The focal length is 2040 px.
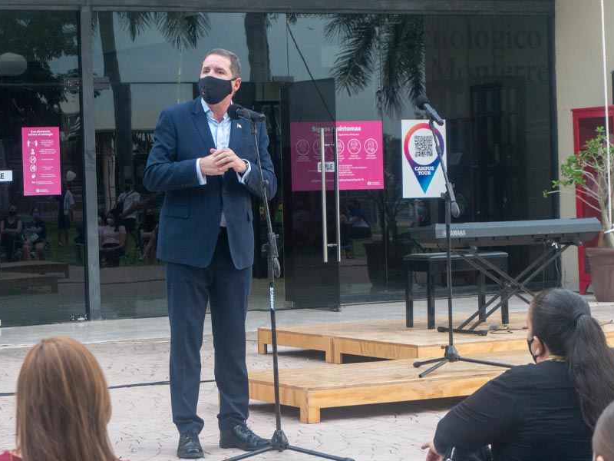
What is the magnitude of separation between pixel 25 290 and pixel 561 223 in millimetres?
7538

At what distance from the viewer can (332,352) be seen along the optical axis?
1503 cm

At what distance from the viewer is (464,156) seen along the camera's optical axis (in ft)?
80.8

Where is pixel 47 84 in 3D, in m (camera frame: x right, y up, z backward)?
(-2.67, 1.50, -20.98)

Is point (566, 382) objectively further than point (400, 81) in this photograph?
No

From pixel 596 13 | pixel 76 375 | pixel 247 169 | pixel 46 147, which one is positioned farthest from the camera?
pixel 596 13

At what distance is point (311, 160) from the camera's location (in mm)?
22547

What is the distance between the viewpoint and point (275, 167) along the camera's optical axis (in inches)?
895

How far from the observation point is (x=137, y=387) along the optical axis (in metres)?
13.6

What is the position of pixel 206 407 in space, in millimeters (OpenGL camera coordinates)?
(-610, -1070, -12323)

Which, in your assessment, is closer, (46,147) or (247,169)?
(247,169)

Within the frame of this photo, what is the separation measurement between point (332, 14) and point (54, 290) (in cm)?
480

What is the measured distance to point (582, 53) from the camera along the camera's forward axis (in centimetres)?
2506

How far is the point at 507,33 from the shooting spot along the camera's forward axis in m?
25.1

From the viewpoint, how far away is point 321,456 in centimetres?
906

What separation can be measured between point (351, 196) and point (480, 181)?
85.5 inches

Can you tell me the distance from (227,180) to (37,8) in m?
11.9

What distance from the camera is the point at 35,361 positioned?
410 cm

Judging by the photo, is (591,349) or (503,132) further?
(503,132)

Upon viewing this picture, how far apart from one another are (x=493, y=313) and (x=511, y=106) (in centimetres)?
860

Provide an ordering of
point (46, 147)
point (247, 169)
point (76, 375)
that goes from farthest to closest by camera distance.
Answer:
point (46, 147) → point (247, 169) → point (76, 375)

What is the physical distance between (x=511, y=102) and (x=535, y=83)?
52cm

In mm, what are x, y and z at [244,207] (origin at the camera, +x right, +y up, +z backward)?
(-300, 108, -9759)
